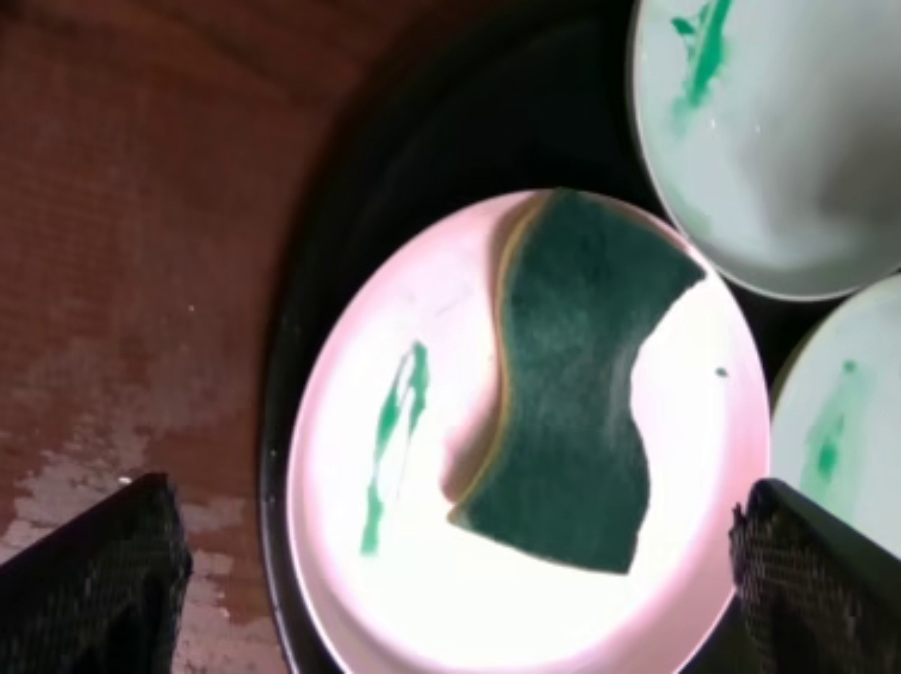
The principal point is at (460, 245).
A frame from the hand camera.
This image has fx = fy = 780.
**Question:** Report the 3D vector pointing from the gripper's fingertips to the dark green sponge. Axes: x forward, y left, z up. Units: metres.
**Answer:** 0.154, -0.044, 0.024

